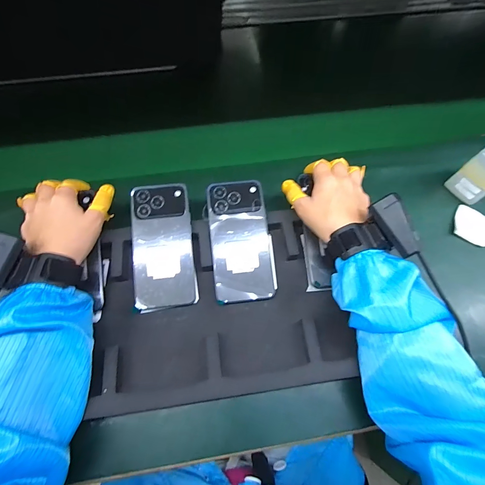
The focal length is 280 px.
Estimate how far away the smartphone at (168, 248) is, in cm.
37.1
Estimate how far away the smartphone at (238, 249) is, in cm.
37.1
